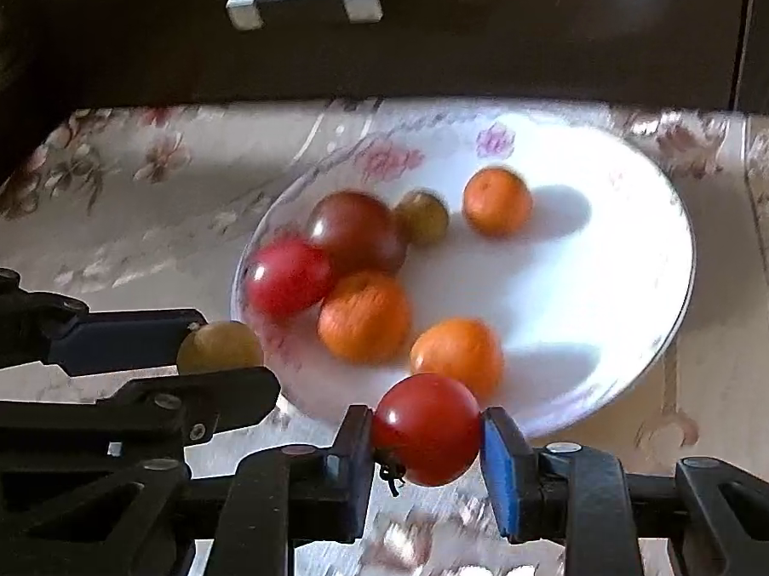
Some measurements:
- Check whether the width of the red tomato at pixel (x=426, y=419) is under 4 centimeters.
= yep
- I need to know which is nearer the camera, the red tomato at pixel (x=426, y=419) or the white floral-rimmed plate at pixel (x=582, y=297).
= red tomato
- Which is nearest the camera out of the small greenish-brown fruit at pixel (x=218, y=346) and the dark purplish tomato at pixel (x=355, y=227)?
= small greenish-brown fruit
